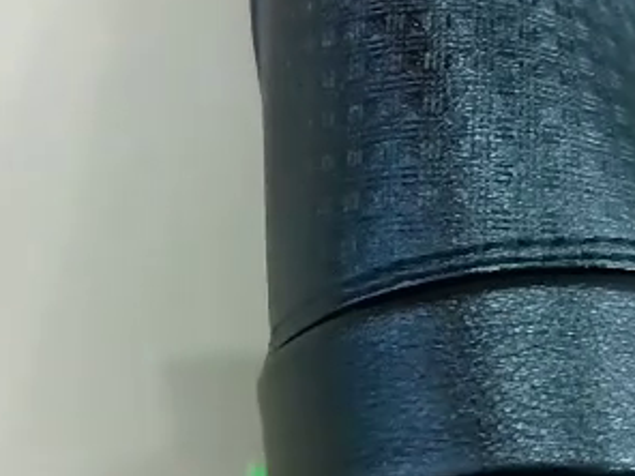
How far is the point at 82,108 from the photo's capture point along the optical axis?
0.157 meters

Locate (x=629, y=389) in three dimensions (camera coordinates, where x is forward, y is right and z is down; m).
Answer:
(0.085, 0.037, 0.017)

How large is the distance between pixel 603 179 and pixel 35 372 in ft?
0.445

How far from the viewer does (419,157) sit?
0.099m

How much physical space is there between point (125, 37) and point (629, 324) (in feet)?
0.371

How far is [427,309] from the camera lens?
0.092m

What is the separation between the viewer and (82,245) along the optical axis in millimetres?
165

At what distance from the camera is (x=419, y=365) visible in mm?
90

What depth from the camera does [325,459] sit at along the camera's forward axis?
3.59 inches

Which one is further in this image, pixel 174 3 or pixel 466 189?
pixel 174 3

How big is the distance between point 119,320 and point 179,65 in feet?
0.192

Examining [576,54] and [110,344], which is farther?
[110,344]

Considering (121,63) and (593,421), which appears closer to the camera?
(593,421)

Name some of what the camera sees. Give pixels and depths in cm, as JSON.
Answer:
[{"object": "black textured shoe", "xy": [479, 125], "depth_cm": 9.8}]

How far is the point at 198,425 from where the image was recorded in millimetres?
178

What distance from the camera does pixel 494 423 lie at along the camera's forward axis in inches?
3.29

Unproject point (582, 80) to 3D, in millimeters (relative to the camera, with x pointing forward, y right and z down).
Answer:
(100, 36, -22)
